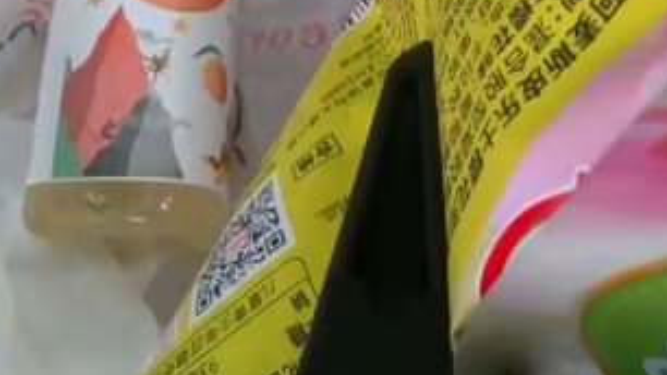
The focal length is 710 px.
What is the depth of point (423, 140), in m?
0.093
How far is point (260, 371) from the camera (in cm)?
10.6
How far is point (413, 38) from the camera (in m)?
0.119
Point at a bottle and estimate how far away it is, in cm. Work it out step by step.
Position in the image: (131, 158)
Opposite edges: (53, 17), (234, 26)
Apparent size = √((234 - 53)² + (26 - 17)²) = 181 px
Physical size ≈ 5.8 cm
Distance = focal length · physical size / apparent size = 710 · 5.8 / 181 = 22.8 cm
